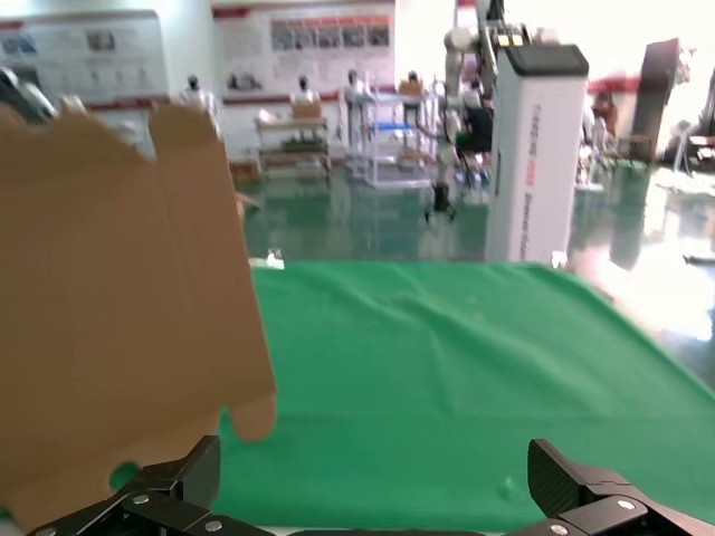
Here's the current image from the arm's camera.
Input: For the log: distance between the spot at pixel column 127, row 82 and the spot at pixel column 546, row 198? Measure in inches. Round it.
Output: approximately 174 inches
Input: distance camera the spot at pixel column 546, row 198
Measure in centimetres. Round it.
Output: approximately 152 centimetres
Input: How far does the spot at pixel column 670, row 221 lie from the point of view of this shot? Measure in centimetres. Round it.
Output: approximately 319 centimetres
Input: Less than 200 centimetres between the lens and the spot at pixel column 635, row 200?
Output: no
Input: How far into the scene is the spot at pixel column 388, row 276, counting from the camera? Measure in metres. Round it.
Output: approximately 0.73 metres
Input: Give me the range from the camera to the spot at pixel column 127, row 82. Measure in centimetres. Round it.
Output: approximately 434 centimetres
